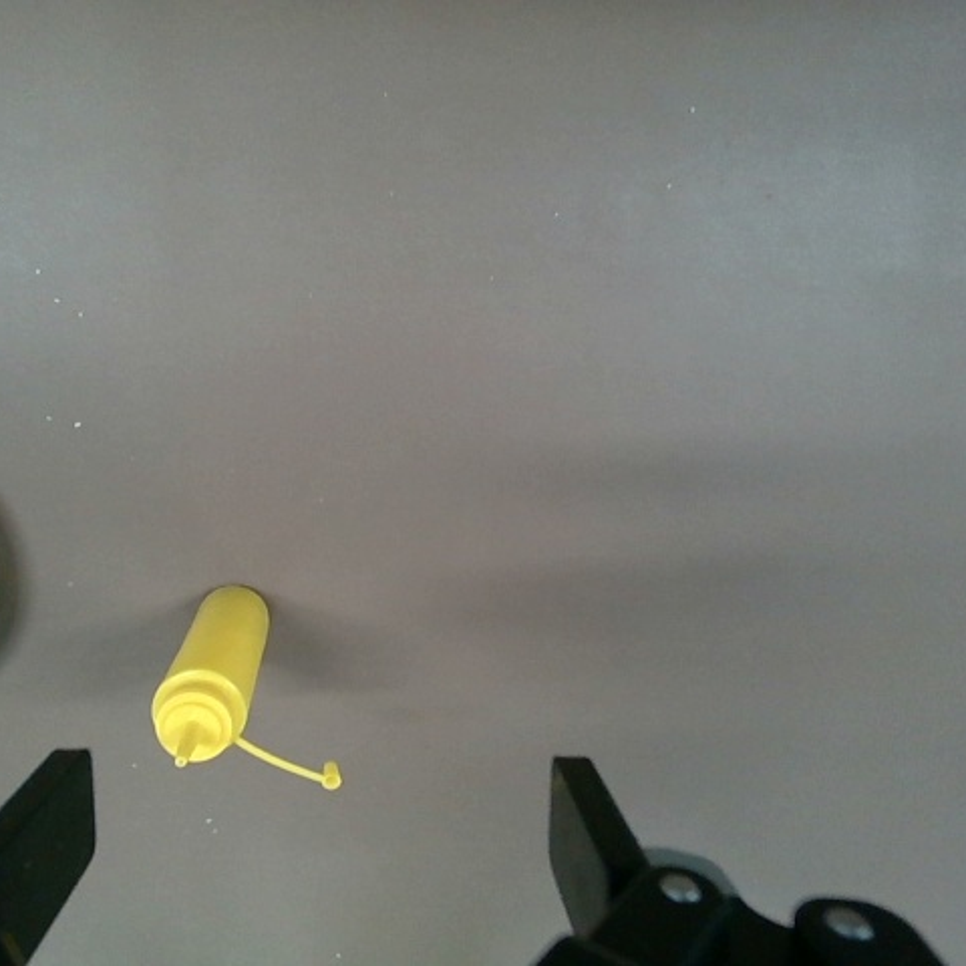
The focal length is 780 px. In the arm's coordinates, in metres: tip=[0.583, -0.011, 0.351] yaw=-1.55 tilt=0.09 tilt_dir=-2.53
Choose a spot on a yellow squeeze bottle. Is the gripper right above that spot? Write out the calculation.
Yellow squeeze bottle: pixel (208, 685)
Going straight down, the gripper lands at: (333, 478)
Offset right in the image ≈ -0.064 m
Offset up in the image ≈ -0.080 m
Image right, in the arm's axes = (cos(yaw), sin(yaw)) = (cos(-1.55), sin(-1.55)) = (0.021, -1.000)
Image up, in the arm's axes = (-sin(yaw), cos(yaw)) = (1.000, 0.021)
Move = offset right × image right + offset up × image up = -0.064 × (0.021, -1.000) + (-0.080) × (1.000, 0.021) = (-0.081, 0.062) m
New position = tip + move = (0.583, -0.011) + (-0.081, 0.062) = (0.502, 0.051) m
Distance to move = √((-0.081)² + 0.062²) = 0.102 m
Lined up (within 0.02 m)? 0.102 ≥ 0.02, so no
